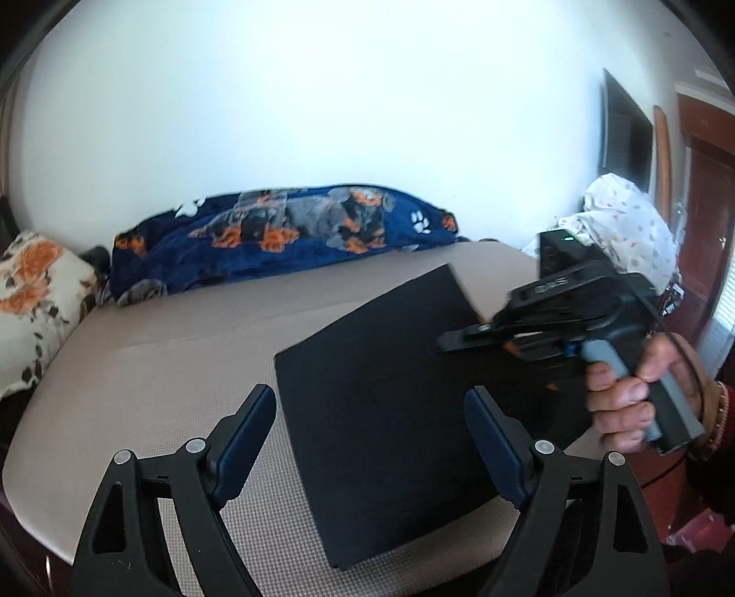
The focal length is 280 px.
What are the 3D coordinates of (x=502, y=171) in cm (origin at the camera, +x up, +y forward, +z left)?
(46.7, 79.7, -45.2)

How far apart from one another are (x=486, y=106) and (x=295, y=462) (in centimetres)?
99.6

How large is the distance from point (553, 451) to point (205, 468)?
10.7 centimetres

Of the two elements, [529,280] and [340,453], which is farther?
[529,280]

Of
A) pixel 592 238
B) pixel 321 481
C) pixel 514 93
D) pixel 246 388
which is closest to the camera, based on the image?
pixel 321 481

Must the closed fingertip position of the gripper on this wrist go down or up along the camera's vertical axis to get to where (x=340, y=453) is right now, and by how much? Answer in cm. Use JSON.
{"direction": "down", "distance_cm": 8.2}

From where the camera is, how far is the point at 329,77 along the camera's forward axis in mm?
515

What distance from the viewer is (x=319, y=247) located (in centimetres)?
55.8

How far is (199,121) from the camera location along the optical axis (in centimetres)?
46.6

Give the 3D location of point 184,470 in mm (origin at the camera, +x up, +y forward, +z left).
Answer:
(-46, 58, 52)

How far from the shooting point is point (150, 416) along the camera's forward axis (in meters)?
0.236

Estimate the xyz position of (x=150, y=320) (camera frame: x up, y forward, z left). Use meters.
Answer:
(-0.019, 0.403, 0.399)

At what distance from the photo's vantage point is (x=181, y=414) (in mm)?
248

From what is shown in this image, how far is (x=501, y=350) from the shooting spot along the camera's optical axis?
0.690ft

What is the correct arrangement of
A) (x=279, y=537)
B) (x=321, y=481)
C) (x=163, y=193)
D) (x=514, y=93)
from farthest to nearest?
(x=514, y=93), (x=163, y=193), (x=321, y=481), (x=279, y=537)

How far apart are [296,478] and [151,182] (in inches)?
28.35

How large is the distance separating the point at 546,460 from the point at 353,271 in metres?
0.528

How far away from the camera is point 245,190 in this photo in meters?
0.598

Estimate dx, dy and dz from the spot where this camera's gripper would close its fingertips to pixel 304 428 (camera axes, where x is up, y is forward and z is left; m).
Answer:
(-0.073, 0.104, 0.057)

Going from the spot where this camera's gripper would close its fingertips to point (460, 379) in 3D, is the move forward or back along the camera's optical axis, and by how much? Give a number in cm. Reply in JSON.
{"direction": "forward", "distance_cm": 7.9}

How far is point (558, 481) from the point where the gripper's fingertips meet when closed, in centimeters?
9.4

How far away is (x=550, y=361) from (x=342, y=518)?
7.98 inches

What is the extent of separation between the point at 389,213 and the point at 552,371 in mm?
504

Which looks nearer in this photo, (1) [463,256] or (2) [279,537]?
(2) [279,537]

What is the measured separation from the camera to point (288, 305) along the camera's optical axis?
1.486 ft

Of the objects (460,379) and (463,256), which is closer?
(460,379)

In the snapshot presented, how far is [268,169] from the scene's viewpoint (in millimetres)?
593
